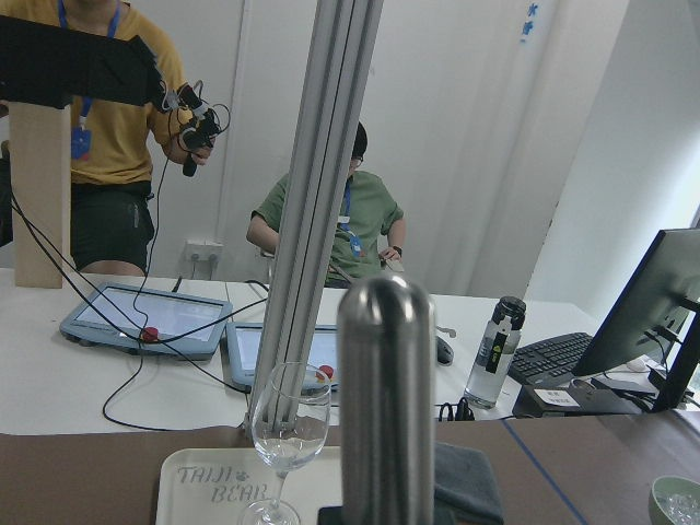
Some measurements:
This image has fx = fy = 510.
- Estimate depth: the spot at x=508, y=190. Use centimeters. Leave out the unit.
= 248.6
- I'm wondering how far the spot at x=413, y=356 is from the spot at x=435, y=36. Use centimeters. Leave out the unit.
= 266.5
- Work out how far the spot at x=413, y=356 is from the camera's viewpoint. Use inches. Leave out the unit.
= 3.8
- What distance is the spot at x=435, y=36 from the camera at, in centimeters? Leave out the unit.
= 247.6
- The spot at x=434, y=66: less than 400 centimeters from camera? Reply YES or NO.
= YES.
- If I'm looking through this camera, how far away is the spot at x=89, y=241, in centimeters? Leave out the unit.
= 135.4
